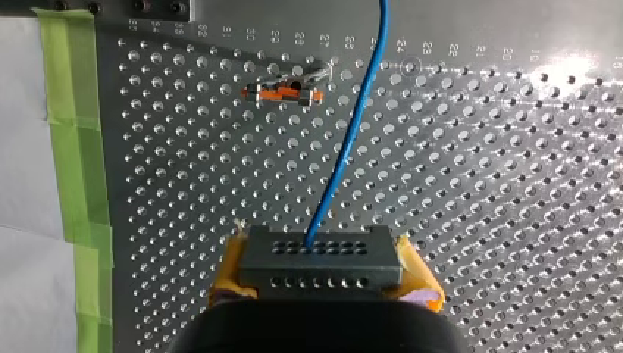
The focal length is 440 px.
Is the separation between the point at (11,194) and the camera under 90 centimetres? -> Yes.
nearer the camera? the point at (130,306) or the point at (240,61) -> The point at (240,61).
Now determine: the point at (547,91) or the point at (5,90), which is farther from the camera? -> The point at (5,90).
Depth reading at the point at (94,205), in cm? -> Approx. 42.5 centimetres.
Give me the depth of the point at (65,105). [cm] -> Approx. 39.7 centimetres.
